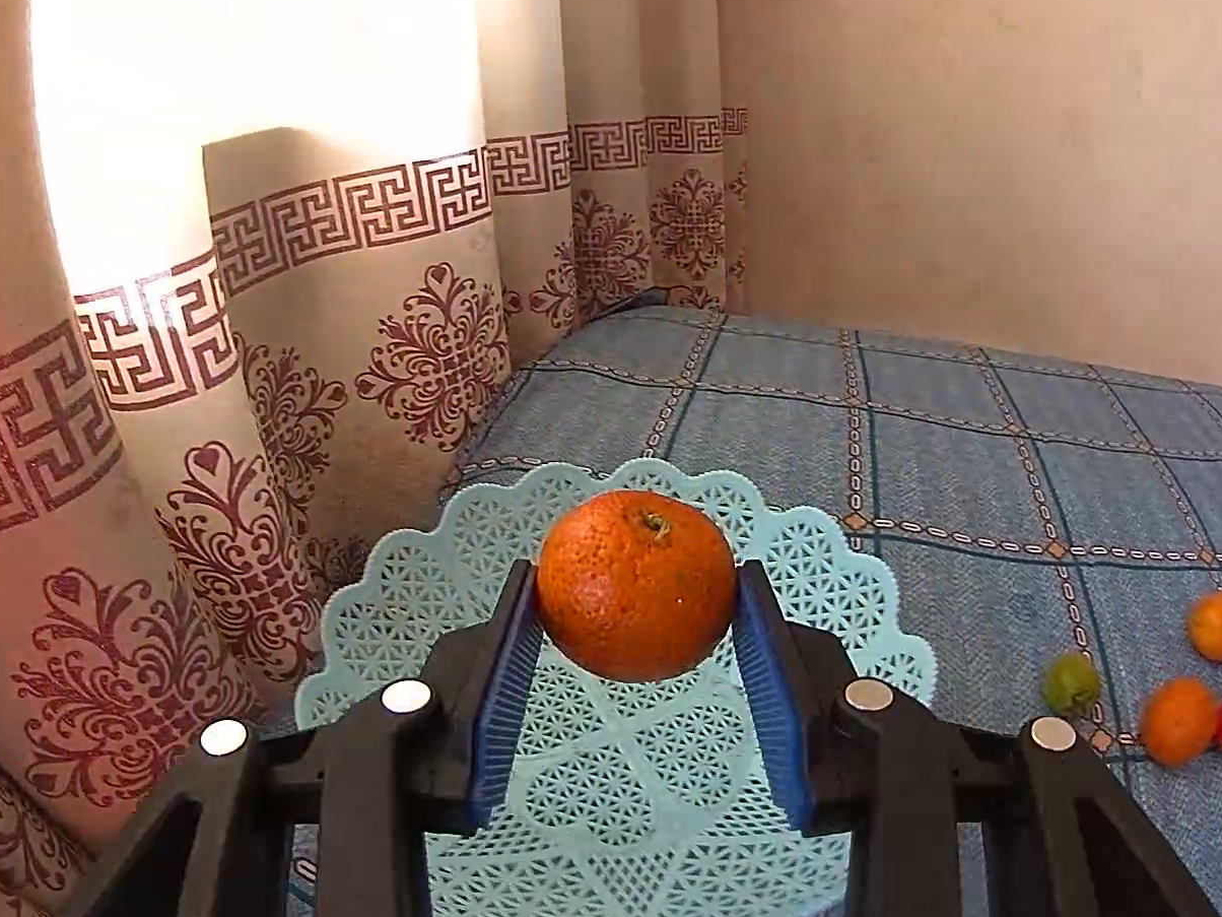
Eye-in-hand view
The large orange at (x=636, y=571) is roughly 4 centimetres across.
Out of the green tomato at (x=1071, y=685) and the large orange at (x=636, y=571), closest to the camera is the large orange.
